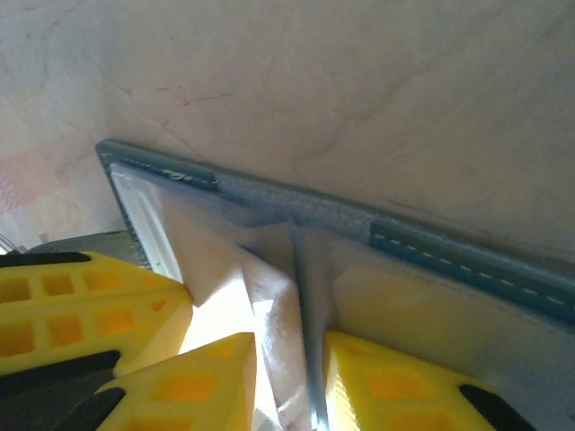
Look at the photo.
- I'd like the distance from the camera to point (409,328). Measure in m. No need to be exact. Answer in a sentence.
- The range from the camera to point (409,328) is 0.07 meters.
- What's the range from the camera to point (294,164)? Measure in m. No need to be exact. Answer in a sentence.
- From where the picture was taken, point (294,164) is about 0.07 meters away.
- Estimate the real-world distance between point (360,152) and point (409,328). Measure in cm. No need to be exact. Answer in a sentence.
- The straight-line distance between point (360,152) and point (409,328) is 4 centimeters.
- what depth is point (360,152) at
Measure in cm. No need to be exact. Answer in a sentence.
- In this image, the depth of point (360,152) is roughly 6 centimeters.
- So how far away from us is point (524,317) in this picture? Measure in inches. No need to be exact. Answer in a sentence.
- The z-distance from the camera to point (524,317) is 2 inches.
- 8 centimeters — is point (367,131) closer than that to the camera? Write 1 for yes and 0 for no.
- 1
